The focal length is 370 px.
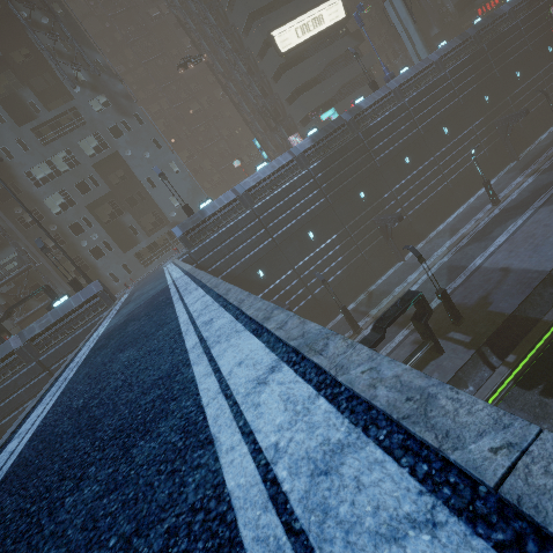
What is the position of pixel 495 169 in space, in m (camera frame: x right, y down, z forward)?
(23.35, -11.41, 37.07)

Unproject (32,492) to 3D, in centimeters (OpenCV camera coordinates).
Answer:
(-238, 212, 397)

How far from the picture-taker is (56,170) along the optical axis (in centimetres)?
3834

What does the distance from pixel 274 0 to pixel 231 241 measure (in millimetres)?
30714

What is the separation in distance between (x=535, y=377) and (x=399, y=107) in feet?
86.2

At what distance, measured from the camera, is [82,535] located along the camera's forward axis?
2.64 metres

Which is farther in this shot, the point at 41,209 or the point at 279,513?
the point at 41,209

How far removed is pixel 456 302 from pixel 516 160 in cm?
2408

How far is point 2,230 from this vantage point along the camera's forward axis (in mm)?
35175

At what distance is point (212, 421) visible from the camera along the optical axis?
9.29 ft

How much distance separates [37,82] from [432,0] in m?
48.8

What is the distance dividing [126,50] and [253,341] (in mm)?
73269

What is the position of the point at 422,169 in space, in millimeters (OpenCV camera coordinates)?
(14147, -10333, 34134)

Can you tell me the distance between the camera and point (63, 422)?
5.71 m

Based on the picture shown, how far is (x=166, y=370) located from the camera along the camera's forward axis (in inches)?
186

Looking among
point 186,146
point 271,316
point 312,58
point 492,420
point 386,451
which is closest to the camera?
point 492,420

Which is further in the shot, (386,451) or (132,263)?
(132,263)

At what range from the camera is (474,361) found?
61.1 feet

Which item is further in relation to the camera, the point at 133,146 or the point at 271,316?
the point at 133,146

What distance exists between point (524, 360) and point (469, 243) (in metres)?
13.6

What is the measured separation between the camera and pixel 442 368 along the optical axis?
759 inches

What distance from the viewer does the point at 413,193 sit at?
112 feet

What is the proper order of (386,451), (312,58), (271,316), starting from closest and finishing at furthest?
(386,451)
(271,316)
(312,58)
